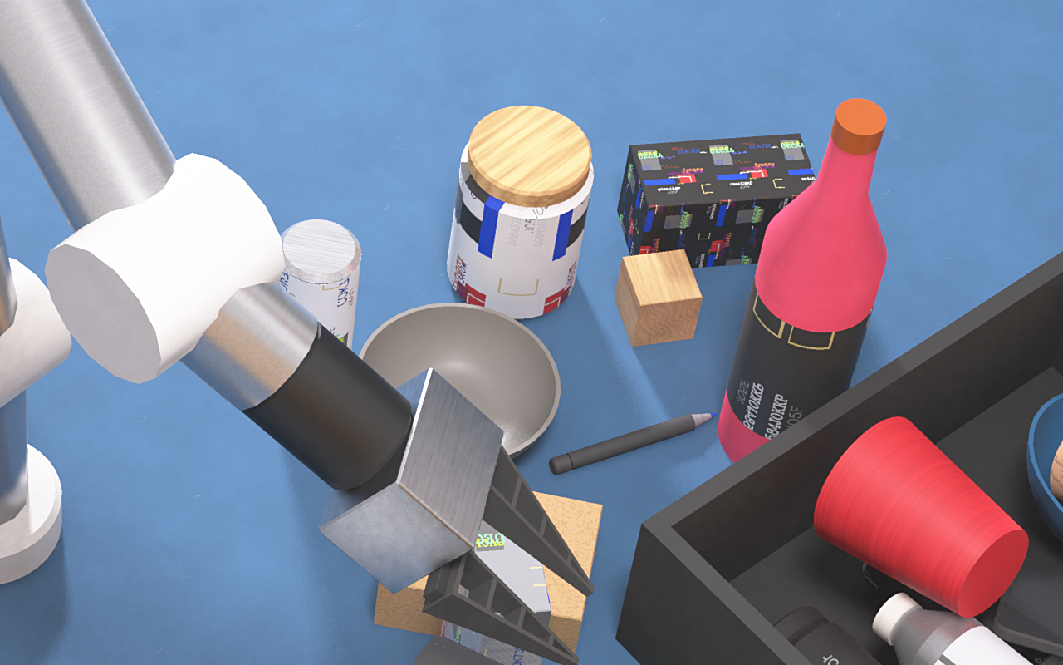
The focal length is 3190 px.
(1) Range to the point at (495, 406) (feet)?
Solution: 6.8 feet
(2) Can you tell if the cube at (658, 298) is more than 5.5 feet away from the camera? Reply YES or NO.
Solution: YES
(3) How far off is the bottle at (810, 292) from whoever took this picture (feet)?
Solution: 6.3 feet
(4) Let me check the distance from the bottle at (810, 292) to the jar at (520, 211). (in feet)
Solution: 0.7 feet
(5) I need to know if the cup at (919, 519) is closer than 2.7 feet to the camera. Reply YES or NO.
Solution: NO
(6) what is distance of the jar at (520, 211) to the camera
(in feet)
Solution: 6.7 feet
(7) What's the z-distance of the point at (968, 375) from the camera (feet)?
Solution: 6.8 feet
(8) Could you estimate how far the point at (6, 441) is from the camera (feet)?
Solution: 6.2 feet
